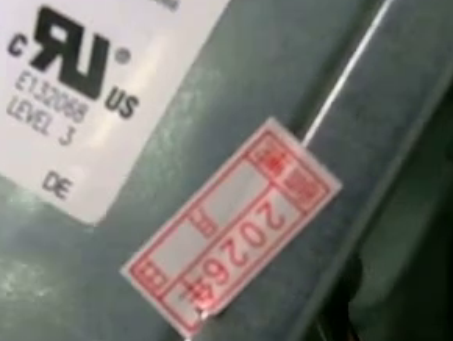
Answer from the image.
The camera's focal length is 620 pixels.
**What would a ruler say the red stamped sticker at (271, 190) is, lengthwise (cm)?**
about 1.5 centimeters

